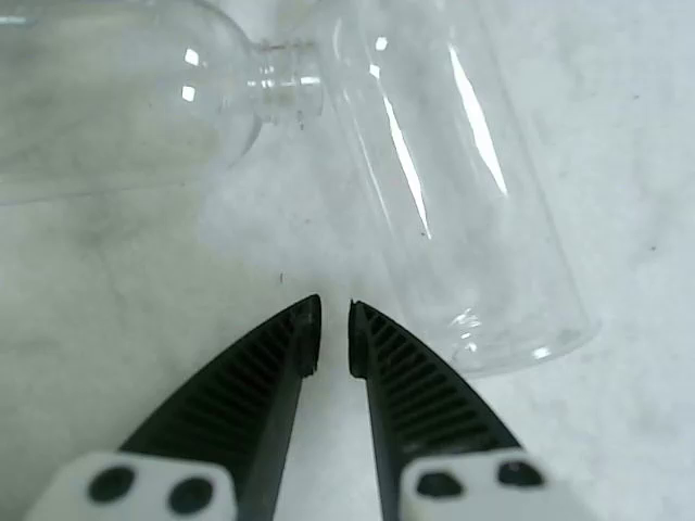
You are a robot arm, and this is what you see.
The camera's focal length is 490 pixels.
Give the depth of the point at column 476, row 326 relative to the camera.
13.6 centimeters.
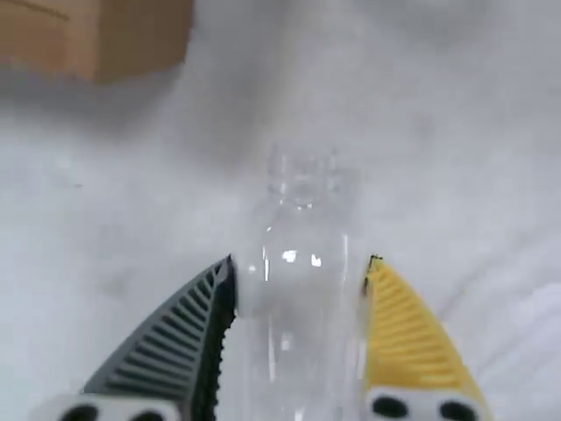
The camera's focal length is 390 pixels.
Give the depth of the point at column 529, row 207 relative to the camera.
13.3 centimeters.
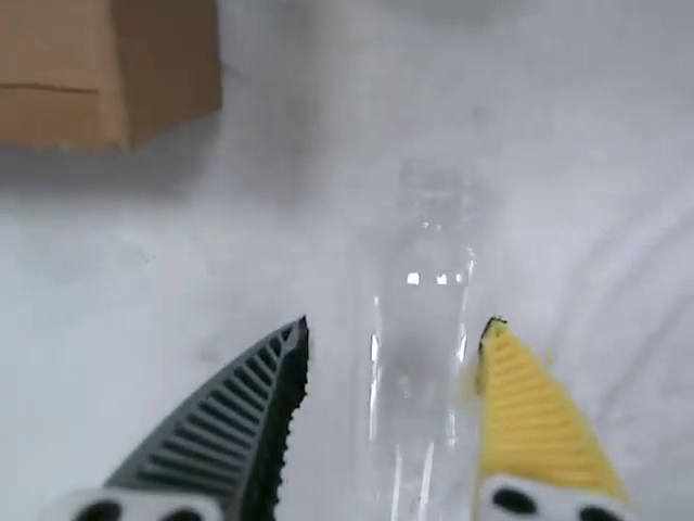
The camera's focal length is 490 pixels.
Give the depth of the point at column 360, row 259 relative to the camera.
17.1 centimeters.
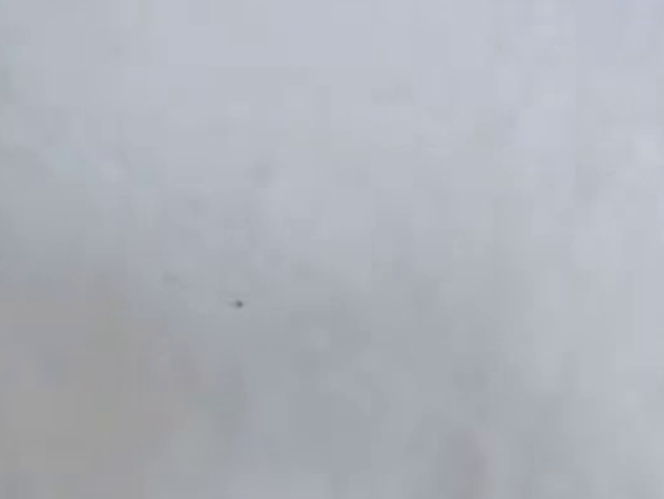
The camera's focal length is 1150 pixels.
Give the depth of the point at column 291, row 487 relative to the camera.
17.6 centimeters.
